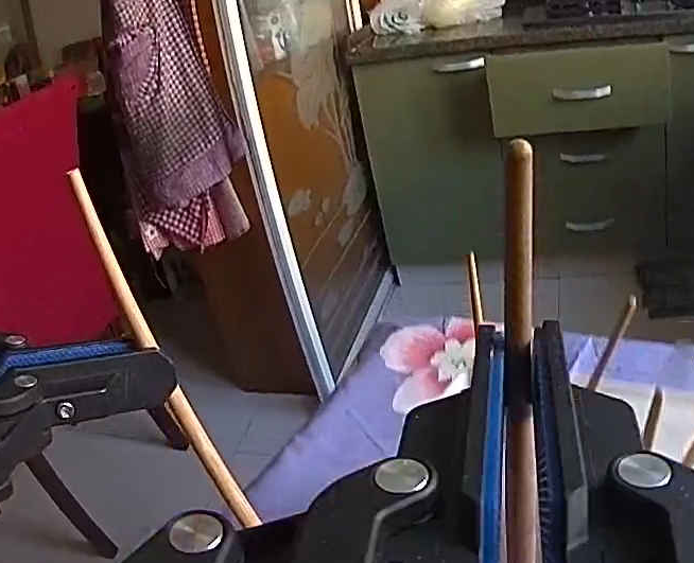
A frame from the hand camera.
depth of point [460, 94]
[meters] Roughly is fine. 1.7
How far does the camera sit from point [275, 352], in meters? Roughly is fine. 1.7
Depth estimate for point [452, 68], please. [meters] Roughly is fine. 1.7
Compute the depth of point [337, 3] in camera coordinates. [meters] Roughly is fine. 1.8
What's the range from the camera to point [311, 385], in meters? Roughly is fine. 1.7
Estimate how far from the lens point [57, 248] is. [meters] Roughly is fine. 1.3
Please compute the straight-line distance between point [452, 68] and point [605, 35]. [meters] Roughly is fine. 0.4
